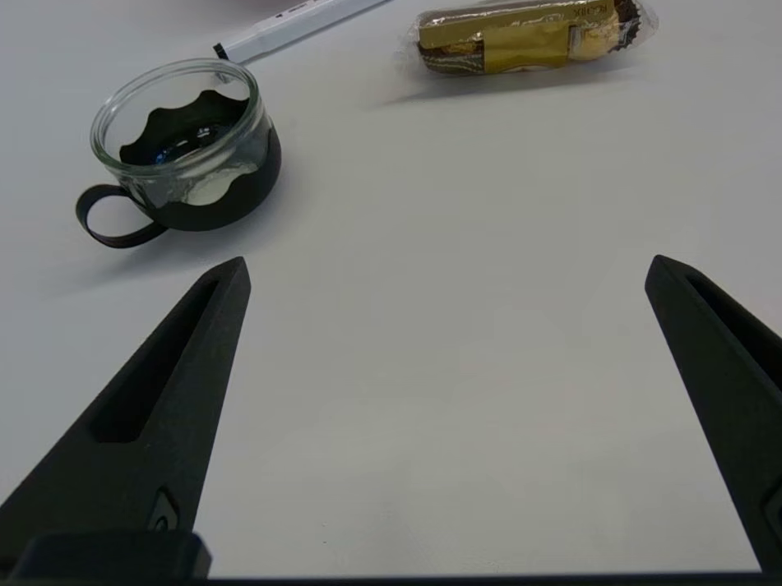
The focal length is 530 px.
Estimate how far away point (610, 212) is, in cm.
23.7
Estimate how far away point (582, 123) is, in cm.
26.9
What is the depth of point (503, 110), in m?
0.282
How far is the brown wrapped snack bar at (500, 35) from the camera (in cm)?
27.1
